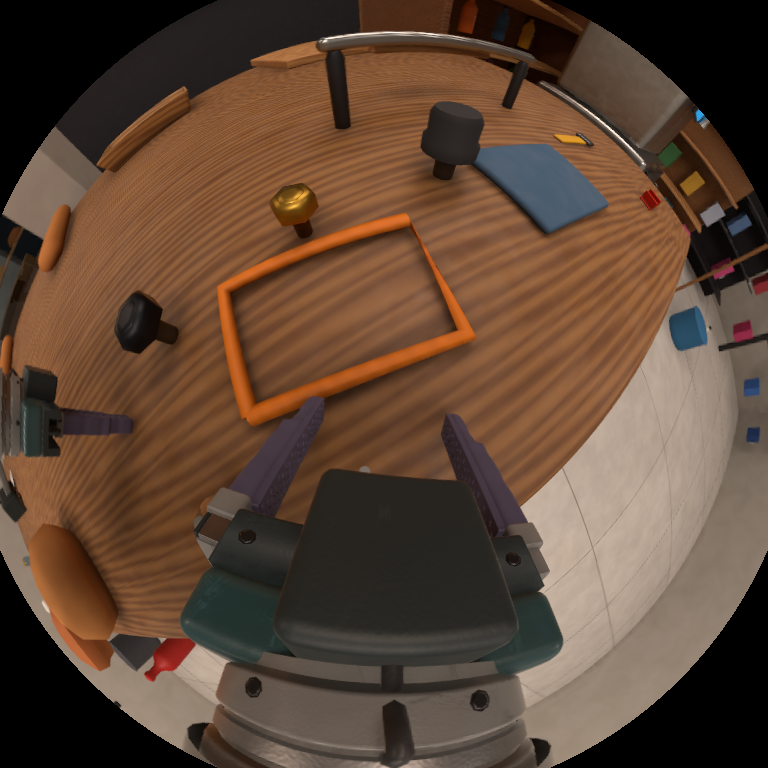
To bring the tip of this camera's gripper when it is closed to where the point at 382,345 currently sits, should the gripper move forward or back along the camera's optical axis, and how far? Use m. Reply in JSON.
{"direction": "forward", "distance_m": 0.025}

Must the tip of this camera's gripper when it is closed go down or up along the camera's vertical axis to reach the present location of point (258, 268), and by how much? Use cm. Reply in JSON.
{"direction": "up", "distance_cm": 12.1}

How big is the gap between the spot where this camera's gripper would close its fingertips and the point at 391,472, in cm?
4.8

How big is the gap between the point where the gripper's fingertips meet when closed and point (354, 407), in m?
0.030

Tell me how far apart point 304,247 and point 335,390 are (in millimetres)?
125

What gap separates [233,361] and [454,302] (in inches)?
7.04

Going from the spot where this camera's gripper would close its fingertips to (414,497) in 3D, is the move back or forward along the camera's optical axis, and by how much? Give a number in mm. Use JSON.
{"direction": "back", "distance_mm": 125}

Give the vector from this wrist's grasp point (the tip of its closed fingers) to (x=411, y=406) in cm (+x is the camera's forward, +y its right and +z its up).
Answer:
(2.0, 2.0, 0.5)

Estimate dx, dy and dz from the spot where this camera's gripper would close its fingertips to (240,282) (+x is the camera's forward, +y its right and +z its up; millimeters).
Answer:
(17, -126, 111)

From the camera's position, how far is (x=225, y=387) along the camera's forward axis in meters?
0.187

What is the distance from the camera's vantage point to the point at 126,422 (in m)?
0.169

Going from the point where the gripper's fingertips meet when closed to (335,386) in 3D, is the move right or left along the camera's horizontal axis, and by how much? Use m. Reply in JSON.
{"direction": "left", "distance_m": 0.034}

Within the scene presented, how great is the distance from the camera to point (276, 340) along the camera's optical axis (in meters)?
0.191

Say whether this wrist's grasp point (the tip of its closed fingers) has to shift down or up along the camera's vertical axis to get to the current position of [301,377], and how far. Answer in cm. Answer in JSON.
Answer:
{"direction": "up", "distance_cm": 2.7}

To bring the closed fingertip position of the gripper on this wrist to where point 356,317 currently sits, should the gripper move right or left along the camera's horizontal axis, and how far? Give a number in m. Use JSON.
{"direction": "left", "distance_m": 0.022}

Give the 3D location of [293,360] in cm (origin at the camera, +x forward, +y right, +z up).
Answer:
(19.0, -7.2, 1.9)

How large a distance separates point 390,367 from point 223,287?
16.4 cm

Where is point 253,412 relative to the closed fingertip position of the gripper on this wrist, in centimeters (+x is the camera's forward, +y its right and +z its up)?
(0.3, -9.8, 0.1)

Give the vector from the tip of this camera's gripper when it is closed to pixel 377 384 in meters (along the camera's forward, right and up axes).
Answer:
(0.022, -0.005, 0.022)

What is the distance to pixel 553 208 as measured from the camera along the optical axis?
197 mm
